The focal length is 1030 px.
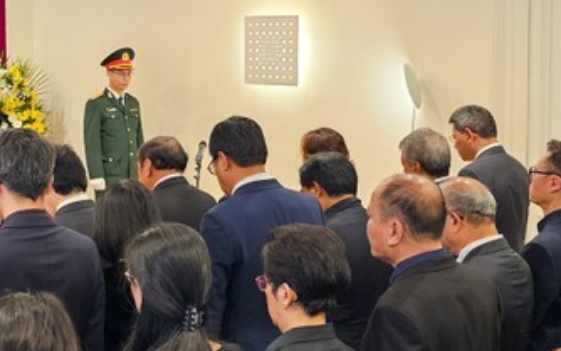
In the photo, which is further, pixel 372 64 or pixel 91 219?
pixel 372 64

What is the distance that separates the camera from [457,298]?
9.03 ft

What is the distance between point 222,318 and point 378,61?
4101mm

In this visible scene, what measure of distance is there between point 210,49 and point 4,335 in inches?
265

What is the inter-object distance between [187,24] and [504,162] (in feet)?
14.0

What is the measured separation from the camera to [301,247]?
2.42 m

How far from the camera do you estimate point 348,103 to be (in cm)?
762

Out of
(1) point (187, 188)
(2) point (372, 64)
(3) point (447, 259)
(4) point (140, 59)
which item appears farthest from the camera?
(4) point (140, 59)

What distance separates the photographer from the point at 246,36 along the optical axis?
27.0 feet

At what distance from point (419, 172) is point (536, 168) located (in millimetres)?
794

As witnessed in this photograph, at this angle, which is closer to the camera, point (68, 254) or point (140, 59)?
point (68, 254)

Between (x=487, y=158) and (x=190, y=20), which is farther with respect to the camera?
(x=190, y=20)

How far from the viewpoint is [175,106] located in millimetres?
8802

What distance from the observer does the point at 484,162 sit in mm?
4956

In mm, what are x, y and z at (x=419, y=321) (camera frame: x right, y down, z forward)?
(347, 370, 2642)

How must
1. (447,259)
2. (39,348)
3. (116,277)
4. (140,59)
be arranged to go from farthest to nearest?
(140,59) → (116,277) → (447,259) → (39,348)

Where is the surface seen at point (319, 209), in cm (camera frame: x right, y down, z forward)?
(14, 13, 390)

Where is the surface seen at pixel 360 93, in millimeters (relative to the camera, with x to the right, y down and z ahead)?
(563, -587, 7543)

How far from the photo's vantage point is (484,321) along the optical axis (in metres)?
2.80

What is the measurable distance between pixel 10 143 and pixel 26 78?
668 cm

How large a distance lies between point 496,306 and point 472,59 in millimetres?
4227

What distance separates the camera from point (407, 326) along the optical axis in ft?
8.61
